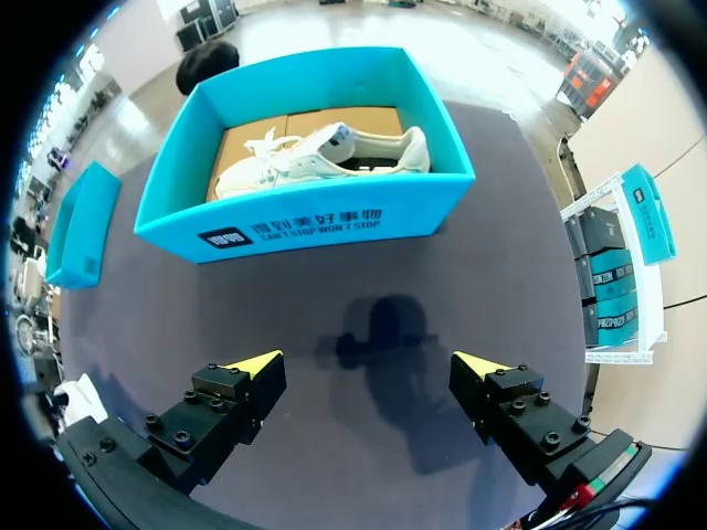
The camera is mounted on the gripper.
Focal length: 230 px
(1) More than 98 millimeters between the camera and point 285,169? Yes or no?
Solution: yes
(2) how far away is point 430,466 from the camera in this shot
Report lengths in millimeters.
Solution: Point 430,466 sits about 247 millimeters away.
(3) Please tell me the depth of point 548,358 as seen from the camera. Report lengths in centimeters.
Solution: Its depth is about 28.8 centimeters.
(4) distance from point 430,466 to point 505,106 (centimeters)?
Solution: 263.2 centimeters or so.
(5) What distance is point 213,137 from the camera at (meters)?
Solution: 0.312 meters, roughly.
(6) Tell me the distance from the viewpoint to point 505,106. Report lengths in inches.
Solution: About 61.3 inches.
